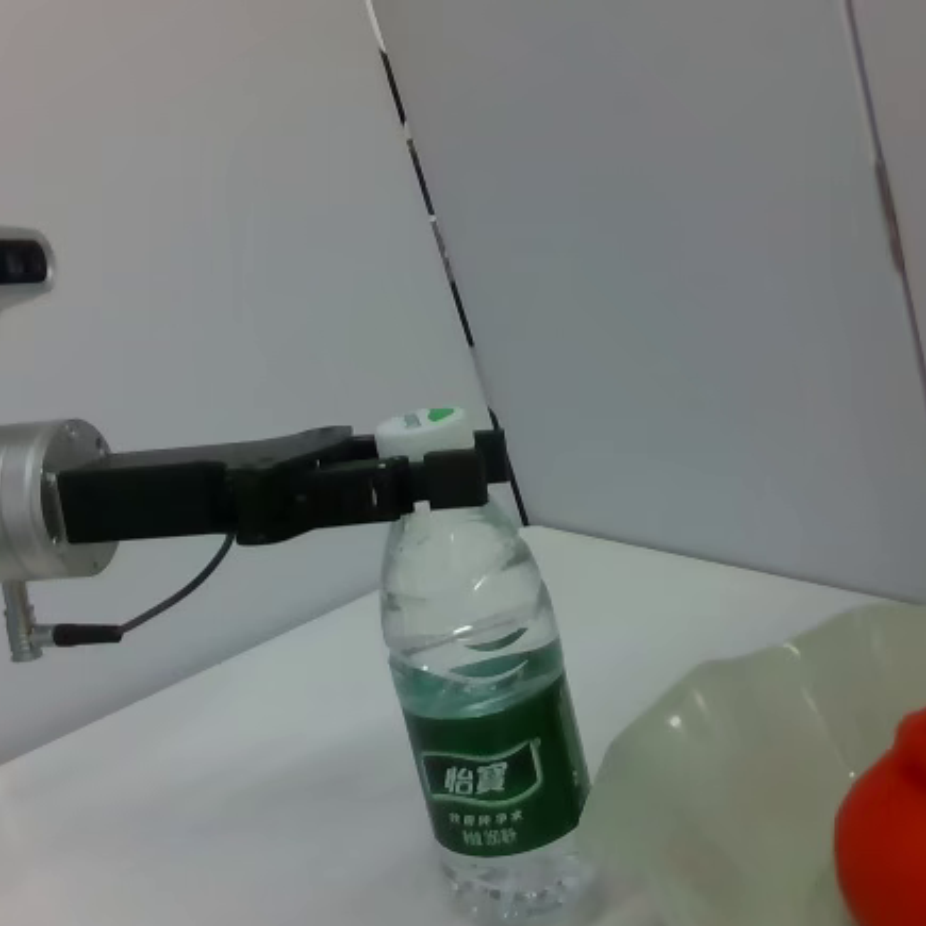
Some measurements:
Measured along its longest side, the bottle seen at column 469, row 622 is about 154 millimeters.
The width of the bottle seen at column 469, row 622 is 57 millimeters.
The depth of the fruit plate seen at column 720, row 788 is 465 millimeters.
